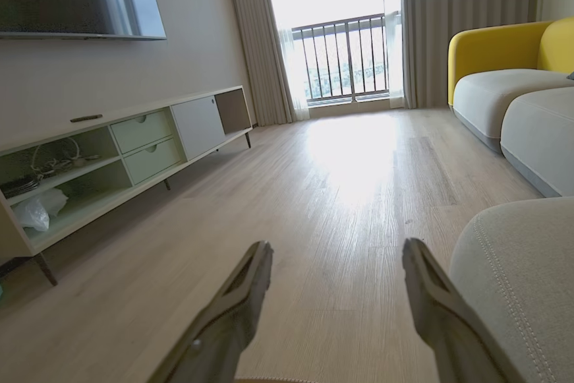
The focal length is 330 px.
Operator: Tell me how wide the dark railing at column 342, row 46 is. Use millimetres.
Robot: In reality, the dark railing at column 342, row 46 is 890 millimetres wide.
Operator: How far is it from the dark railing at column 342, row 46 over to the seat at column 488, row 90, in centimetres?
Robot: The vector from the dark railing at column 342, row 46 to the seat at column 488, row 90 has a length of 218.3 centimetres.
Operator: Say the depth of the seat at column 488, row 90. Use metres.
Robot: The camera sees the seat at column 488, row 90 at a depth of 1.753 metres.
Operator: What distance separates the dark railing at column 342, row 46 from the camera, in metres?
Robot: Along the camera's viewing axis, the dark railing at column 342, row 46 is 3.517 metres out.
